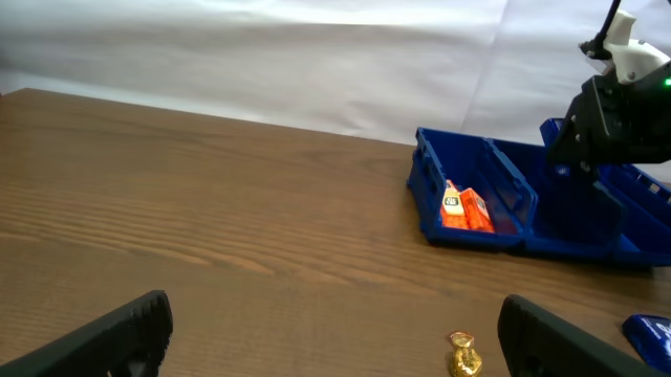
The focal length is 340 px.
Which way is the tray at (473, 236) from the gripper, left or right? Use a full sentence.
In the photo, the tray at (473, 236) is found to the right of the gripper.

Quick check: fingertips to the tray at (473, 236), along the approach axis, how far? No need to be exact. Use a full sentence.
The approach-axis offset between the TCP and the tray at (473, 236) is 24cm.

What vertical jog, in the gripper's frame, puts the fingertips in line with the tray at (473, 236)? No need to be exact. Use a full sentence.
The up/down offset of the tray at (473, 236) from the tool axis, in the gripper's own frame, is 13cm down.

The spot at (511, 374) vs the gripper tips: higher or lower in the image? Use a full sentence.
In the image, the spot at (511, 374) appears lower than the gripper tips.

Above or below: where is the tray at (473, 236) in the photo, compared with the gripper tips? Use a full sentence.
The tray at (473, 236) appears above the gripper tips in the photo.

